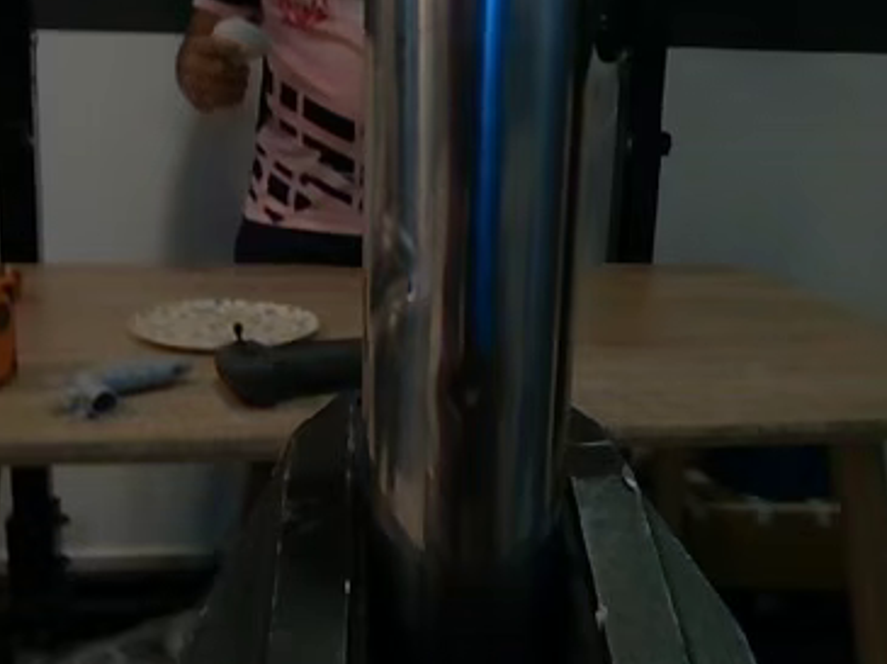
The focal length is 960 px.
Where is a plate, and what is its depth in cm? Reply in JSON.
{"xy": [200, 324], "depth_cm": 85.3}
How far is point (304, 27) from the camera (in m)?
1.119
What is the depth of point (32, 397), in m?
0.677
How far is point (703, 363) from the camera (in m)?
0.817
